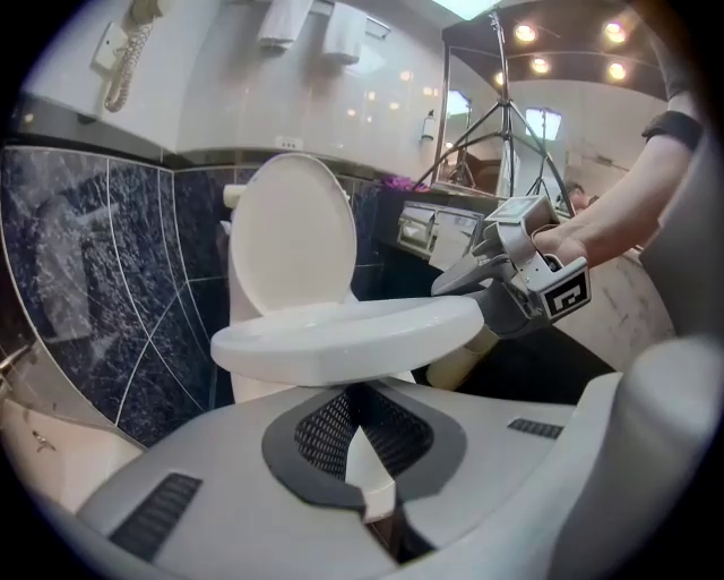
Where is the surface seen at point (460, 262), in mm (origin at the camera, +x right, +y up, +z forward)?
(138, 34, 205)

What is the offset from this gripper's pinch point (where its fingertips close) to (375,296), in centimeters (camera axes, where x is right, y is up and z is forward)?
(10.1, 0.0, 91.8)

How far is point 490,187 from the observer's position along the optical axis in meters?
0.743

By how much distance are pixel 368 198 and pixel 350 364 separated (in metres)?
0.787

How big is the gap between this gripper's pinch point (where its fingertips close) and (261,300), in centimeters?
42.0

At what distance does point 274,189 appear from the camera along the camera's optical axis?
15.31 inches

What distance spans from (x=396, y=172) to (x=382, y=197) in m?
0.170

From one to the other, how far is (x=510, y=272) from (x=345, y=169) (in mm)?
703

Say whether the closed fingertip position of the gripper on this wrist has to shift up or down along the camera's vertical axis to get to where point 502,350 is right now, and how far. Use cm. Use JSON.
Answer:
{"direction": "down", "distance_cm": 24.0}

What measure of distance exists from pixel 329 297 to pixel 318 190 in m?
0.320

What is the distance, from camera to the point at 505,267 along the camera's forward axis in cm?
15.3

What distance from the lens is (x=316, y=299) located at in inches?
20.09

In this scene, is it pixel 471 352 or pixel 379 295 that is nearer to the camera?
pixel 471 352

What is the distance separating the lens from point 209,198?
1.452 feet

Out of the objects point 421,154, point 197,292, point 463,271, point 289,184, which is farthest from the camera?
point 421,154

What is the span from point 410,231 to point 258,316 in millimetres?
558

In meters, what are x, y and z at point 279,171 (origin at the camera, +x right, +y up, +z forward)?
(-0.204, 0.308, 0.380)

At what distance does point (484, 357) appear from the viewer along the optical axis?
24.61 inches

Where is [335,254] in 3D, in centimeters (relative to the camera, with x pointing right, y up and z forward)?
(-6.6, 10.1, 51.3)

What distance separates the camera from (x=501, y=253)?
0.531 ft

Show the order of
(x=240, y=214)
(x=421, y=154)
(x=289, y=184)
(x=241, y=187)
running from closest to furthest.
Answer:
1. (x=240, y=214)
2. (x=289, y=184)
3. (x=241, y=187)
4. (x=421, y=154)

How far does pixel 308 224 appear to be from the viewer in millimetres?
459

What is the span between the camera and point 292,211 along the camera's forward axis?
0.429 m

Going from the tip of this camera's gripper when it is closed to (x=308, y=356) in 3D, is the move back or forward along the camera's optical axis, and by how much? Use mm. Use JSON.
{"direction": "back", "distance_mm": 26}

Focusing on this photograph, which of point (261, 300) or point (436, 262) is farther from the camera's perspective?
point (436, 262)

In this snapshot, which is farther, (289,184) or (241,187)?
(241,187)

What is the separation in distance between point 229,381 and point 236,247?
65.3 centimetres
